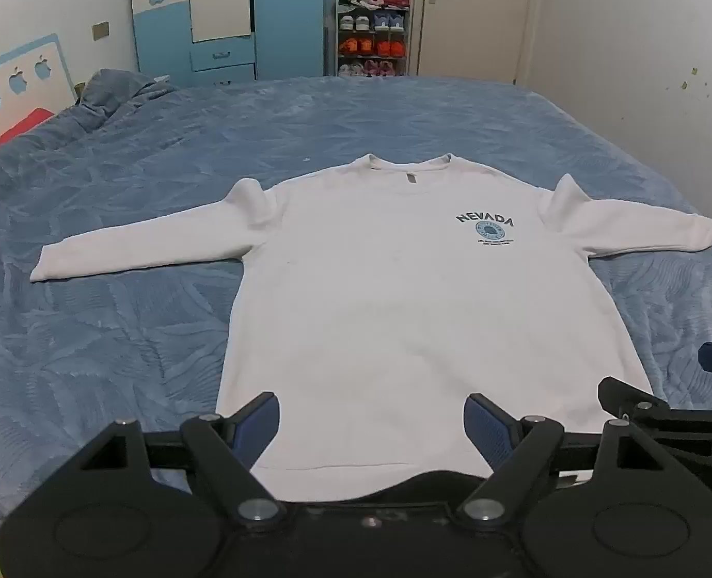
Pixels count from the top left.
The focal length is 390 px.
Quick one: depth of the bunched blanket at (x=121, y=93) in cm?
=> ~99.4 centimeters.
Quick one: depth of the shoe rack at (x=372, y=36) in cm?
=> ~209.5 centimeters.
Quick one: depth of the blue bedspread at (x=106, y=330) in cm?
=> ~40.9 centimeters.
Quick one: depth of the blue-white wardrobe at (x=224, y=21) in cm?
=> ~166.5 centimeters.
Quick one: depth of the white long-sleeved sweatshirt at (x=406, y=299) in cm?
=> ~44.1 centimeters.
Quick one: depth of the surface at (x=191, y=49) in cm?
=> ~176.1 centimeters.
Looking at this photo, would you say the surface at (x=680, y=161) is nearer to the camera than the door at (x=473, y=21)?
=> Yes.
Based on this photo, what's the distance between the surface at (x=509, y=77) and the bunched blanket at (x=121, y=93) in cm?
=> ~257.1 centimeters.
